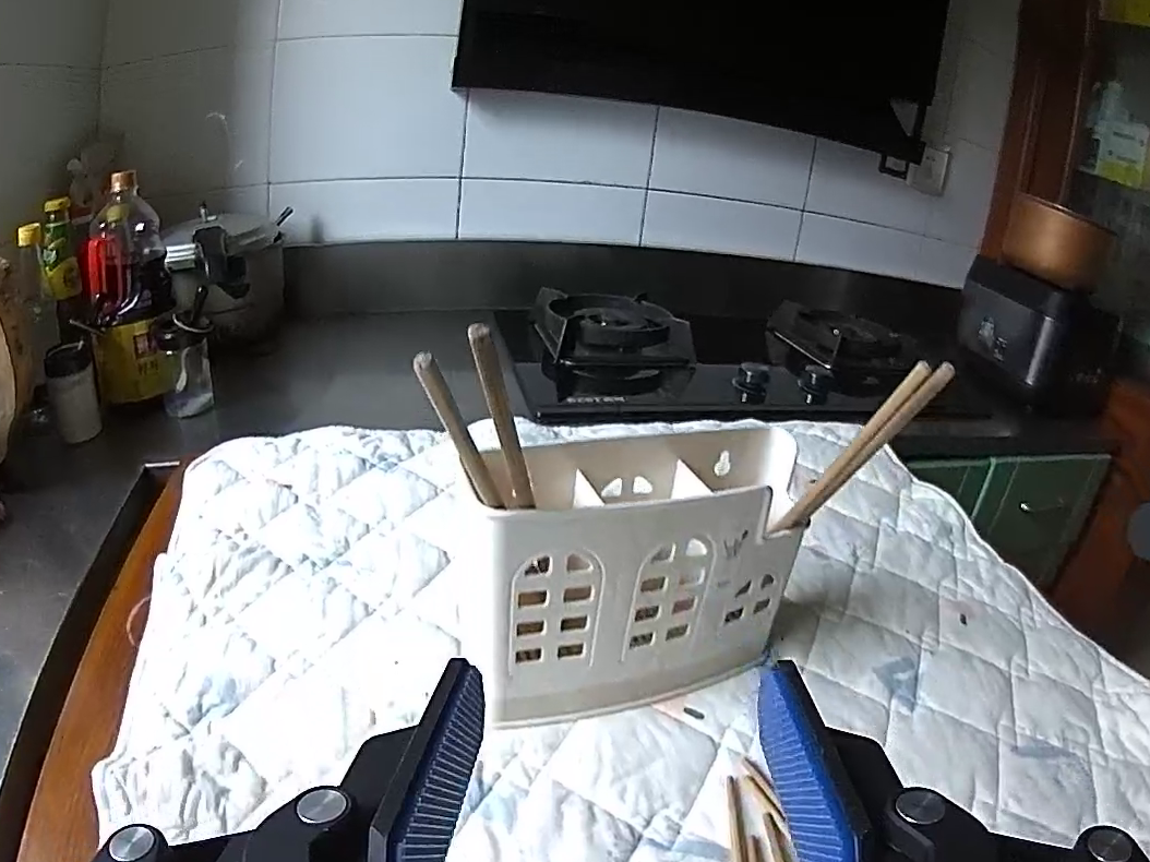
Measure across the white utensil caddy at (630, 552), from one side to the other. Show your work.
Real size ≈ 15.1 cm
Edge pixels: (621, 438), (643, 703)
Size in pixels = √((643 − 621)² + (703 − 438)²) = 266 px
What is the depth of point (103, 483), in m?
0.520
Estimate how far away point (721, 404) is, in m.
0.867
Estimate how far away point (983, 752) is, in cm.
36.1
